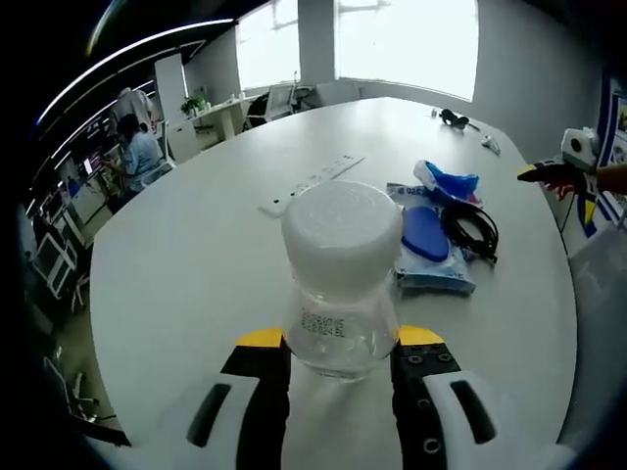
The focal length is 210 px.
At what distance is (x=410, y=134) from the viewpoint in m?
0.650

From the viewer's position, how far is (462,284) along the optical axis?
0.209m

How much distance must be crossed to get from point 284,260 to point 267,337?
0.175 meters

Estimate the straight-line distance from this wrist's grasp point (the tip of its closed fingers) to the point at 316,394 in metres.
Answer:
0.097

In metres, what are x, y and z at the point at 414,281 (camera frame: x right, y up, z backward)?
(0.088, -0.044, -0.211)

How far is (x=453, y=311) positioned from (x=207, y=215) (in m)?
0.432

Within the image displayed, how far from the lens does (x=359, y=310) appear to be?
70 mm

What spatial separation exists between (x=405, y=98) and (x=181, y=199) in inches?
94.50

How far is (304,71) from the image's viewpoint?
2.278 m

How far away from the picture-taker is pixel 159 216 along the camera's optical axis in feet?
1.185

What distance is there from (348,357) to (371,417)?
0.133 meters

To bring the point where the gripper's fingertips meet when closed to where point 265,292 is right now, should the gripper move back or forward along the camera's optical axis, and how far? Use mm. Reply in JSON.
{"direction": "forward", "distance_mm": 110}

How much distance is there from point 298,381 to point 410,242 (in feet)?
0.709

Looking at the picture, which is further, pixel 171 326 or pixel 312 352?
pixel 171 326

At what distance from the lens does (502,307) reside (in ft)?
0.643

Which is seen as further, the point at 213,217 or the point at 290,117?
the point at 290,117

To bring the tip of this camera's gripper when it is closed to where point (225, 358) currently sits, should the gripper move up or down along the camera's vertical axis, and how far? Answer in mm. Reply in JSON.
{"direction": "down", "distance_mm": 76}

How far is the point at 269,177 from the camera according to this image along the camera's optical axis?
1.403ft

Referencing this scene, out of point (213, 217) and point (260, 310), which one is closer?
point (260, 310)

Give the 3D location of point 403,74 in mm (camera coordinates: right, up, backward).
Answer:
(786, 1894, -1701)

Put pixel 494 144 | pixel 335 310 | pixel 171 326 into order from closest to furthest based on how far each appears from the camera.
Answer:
1. pixel 335 310
2. pixel 171 326
3. pixel 494 144

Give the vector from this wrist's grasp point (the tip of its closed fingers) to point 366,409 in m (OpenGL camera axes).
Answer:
(0.032, -0.103, -0.017)

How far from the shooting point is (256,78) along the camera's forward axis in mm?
2785

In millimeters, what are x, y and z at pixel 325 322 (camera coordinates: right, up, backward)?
(-3, -30, -71)

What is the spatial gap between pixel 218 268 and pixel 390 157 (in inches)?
18.20

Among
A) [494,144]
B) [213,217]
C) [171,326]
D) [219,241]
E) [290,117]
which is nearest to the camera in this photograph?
[171,326]

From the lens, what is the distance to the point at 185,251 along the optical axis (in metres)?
0.283
